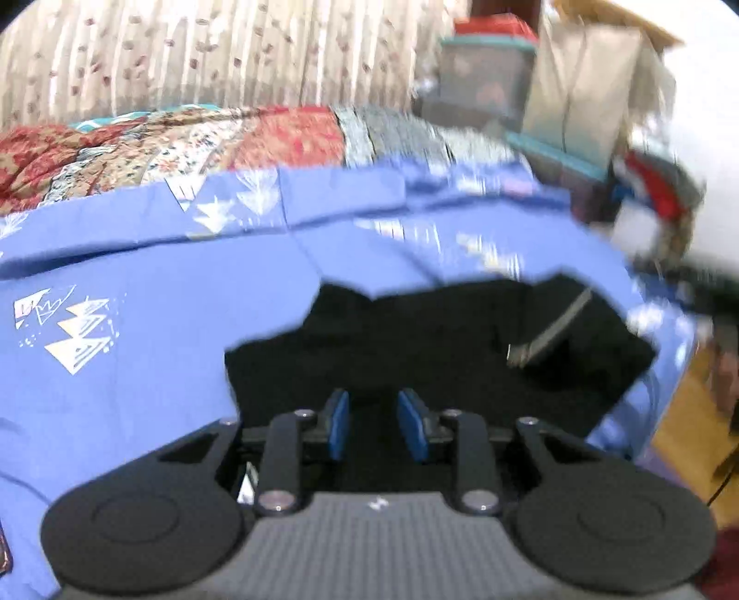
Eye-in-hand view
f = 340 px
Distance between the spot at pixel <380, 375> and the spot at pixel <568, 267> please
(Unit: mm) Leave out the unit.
427
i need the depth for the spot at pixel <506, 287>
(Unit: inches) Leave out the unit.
15.1
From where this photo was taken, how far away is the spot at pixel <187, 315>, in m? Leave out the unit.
0.342
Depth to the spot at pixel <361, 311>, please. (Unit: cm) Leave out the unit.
33.5
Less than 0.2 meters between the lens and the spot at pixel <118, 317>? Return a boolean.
False
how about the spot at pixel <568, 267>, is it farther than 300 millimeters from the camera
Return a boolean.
True
